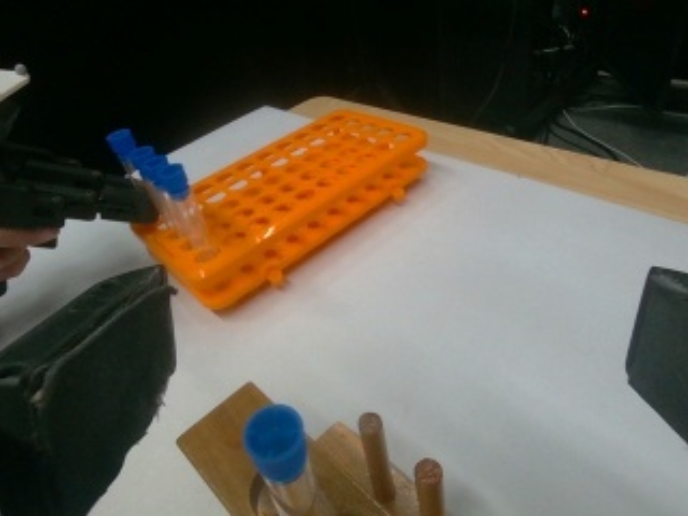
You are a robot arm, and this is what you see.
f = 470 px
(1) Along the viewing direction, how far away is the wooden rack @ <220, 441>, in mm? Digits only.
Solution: 169
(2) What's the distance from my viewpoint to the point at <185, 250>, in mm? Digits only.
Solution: 342
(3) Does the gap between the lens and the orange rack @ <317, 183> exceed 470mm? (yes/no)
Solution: no
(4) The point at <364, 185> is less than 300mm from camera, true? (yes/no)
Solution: no
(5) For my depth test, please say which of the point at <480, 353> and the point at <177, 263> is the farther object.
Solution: point at <177, 263>
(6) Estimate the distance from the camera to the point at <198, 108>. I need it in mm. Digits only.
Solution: 1247
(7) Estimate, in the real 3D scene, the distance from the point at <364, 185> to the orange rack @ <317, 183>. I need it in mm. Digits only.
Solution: 39
